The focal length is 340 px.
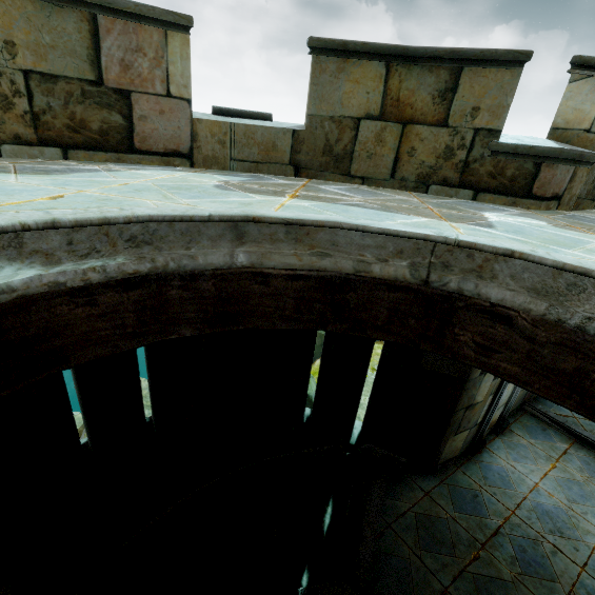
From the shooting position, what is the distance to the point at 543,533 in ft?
16.4

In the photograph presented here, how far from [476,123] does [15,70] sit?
14.9 ft

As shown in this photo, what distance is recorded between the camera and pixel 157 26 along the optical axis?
345 cm

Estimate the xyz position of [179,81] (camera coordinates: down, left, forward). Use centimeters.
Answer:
(-233, 128, 372)

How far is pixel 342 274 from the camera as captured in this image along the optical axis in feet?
6.34

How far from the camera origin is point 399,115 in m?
4.00

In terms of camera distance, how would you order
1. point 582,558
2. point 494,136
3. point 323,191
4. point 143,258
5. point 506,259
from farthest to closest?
1. point 582,558
2. point 494,136
3. point 323,191
4. point 506,259
5. point 143,258

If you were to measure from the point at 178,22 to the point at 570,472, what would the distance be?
8987 mm

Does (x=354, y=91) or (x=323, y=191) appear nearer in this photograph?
(x=323, y=191)

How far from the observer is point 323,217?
193 centimetres

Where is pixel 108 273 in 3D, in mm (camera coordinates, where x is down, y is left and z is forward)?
(-103, 815, 1447)

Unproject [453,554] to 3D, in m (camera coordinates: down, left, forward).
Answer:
(3.58, -2.16, 4.58)

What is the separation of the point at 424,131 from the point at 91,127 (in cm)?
363

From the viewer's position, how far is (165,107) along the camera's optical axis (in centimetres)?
376

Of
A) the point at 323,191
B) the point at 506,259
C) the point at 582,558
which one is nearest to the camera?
the point at 506,259

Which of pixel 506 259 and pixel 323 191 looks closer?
pixel 506 259

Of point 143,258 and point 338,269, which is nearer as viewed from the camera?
point 143,258

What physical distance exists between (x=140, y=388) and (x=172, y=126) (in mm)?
3669

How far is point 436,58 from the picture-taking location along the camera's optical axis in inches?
145

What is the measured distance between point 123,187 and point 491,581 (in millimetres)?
6205

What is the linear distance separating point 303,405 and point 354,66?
4.98 meters

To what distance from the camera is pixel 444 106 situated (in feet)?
12.6

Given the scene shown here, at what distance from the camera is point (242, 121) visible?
418cm
